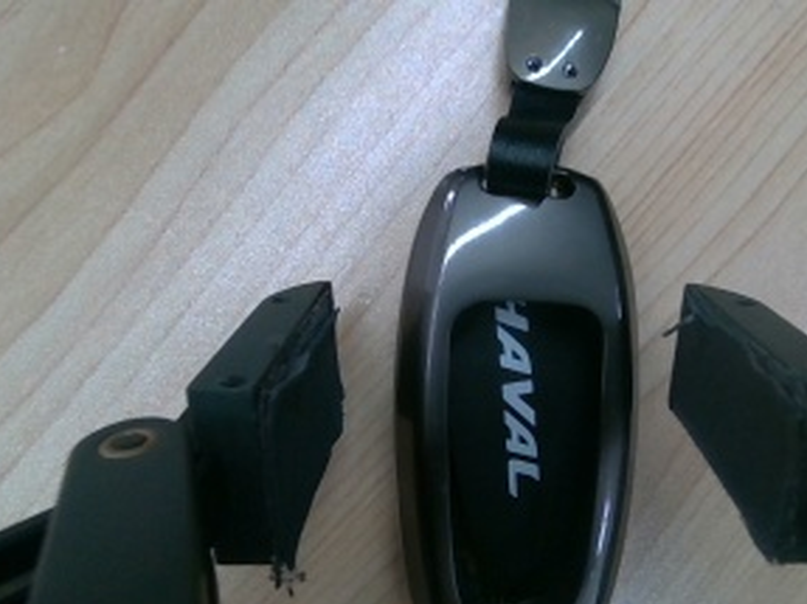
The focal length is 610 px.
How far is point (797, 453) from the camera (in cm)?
7.2
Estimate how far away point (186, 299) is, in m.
0.11
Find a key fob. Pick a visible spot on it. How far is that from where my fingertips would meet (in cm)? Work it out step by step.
Where the fingertips would meet: at (496, 311), depth ≈ 10.8 cm
Key fob: at (515, 316), depth ≈ 10.6 cm
Ahead = object depth - fingertip depth = 10.6 - 10.8 = -0.2 cm
Right of the fingertips ≈ 0.3 cm
Down from the fingertips ≈ 0.1 cm
Straight-line distance = √(ahead² + right² + down²) = √((-0.2)² + 0.3² + 0.1²) = 0.4 cm
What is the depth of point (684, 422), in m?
0.10
